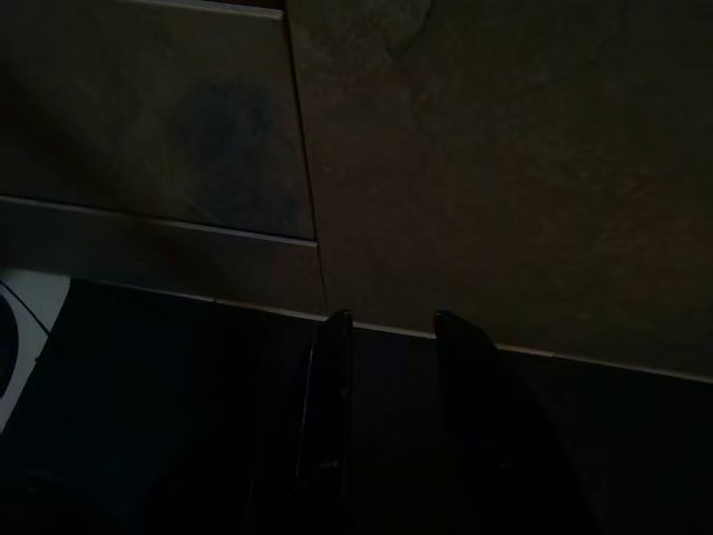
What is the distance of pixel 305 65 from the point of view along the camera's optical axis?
9.95 inches

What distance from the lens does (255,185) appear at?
37.4 centimetres

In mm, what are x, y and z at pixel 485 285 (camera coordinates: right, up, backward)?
(139, -27, -483)

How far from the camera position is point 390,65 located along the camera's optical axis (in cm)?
24.4

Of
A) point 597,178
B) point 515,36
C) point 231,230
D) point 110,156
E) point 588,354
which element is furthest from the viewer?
point 588,354

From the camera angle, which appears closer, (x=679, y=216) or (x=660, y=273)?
(x=679, y=216)

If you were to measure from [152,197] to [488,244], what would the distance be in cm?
31.7

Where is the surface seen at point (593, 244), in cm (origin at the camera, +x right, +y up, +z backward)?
(20.0, 1.4, -37.5)

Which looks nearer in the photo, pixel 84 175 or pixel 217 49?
pixel 217 49

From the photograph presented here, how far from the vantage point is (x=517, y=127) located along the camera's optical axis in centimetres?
27.1

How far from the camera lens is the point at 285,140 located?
1.039 feet

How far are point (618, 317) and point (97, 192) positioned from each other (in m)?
0.571

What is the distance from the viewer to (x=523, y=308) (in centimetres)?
52.6

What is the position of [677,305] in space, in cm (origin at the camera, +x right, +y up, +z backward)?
(33.3, -4.7, -45.8)

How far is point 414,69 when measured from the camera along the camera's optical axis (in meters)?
0.244

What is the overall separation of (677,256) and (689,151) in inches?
5.62

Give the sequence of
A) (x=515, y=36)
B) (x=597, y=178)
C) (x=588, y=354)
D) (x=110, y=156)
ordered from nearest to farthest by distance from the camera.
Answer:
1. (x=515, y=36)
2. (x=597, y=178)
3. (x=110, y=156)
4. (x=588, y=354)

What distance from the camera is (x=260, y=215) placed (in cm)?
42.0

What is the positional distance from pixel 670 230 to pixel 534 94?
18.6 cm

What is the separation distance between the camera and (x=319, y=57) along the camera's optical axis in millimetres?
247

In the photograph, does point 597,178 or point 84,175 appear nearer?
point 597,178

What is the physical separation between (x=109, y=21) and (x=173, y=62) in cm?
3.7

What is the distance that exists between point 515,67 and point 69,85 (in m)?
0.285
